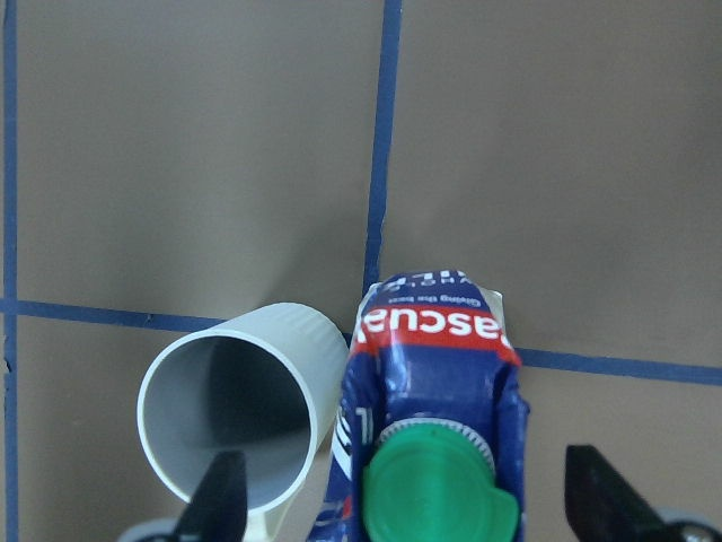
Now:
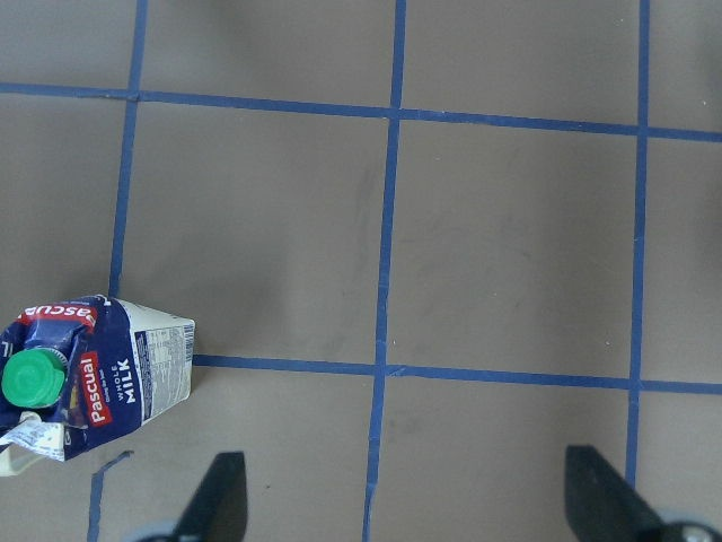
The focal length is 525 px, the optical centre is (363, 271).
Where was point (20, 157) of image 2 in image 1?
[228, 36]
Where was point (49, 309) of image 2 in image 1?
[414, 320]
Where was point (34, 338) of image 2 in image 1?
[407, 393]
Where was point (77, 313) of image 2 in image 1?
[476, 330]
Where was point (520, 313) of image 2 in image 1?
out of view
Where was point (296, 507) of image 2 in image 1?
out of view
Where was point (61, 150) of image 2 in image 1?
[288, 21]
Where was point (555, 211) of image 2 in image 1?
out of view
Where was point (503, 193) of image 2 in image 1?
out of view
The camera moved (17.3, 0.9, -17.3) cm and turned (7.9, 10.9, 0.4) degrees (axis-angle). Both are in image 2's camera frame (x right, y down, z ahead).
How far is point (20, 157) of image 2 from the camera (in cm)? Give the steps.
Match in image 1: (228, 36)
Lens distortion: small
With the camera's turn undone = (228, 36) rotated by (-7.9, -10.9, -0.4) degrees = (123, 107)
Disparity in x = 123 - 20 = 103 px
Pixels from centre = 123 - 363 = -240 px
Depth = (focal length × move right - pixels from centre × move ahead) / disparity = (525 × 17.3 - (-240) × (-17.3)) / 103 = (9082.5 - 4152) / 103 = 4930.5 / 103 = 47.9 cm
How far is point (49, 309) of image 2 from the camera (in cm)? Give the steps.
Match in image 1: (414, 320)
Lens distortion: small
With the camera's turn undone = (414, 320) rotated by (-7.9, -10.9, -0.4) degrees = (314, 395)
Disparity in x = 314 - 49 = 265 px
Pixels from centre = 314 - 363 = -49 px
Depth = (focal length × move right - pixels from centre × move ahead) / disparity = (525 × 17.3 - (-49) × (-17.3)) / 265 = (9082.5 - 847.7) / 265 = 8234.8 / 265 = 31.1 cm
